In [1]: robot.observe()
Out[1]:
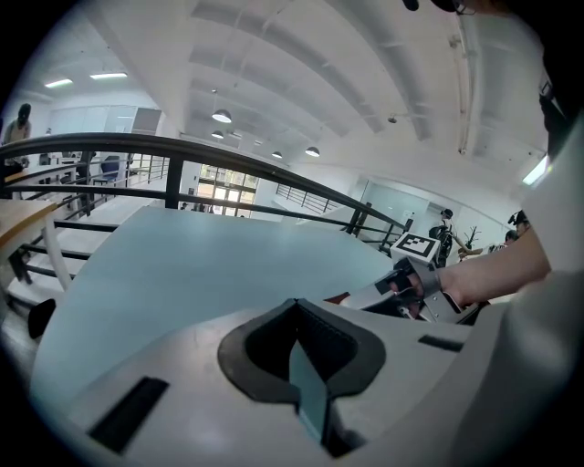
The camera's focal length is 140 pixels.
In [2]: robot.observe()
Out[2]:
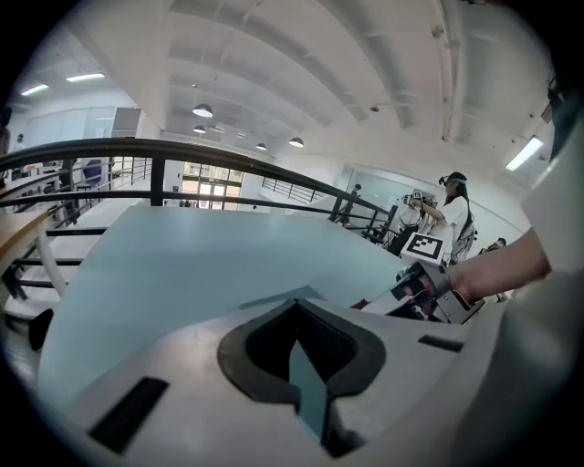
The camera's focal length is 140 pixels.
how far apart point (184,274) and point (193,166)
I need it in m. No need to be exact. ~7.1 metres
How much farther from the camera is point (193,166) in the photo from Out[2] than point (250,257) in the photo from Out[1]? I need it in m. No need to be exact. 4.7 metres
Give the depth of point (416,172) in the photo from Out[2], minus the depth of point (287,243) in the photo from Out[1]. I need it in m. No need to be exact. 2.3 metres
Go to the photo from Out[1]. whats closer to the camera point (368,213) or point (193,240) point (193,240)
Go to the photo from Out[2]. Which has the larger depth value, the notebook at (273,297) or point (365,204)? point (365,204)
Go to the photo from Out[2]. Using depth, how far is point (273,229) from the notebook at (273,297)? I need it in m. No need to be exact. ~0.4 metres
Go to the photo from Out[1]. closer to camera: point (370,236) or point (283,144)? point (370,236)
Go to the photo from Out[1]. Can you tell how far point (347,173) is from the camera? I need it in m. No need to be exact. ~4.8 metres
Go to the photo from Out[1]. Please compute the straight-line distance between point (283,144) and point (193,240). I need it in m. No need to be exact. ~6.8 metres
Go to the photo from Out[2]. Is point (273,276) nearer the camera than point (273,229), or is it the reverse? point (273,276)
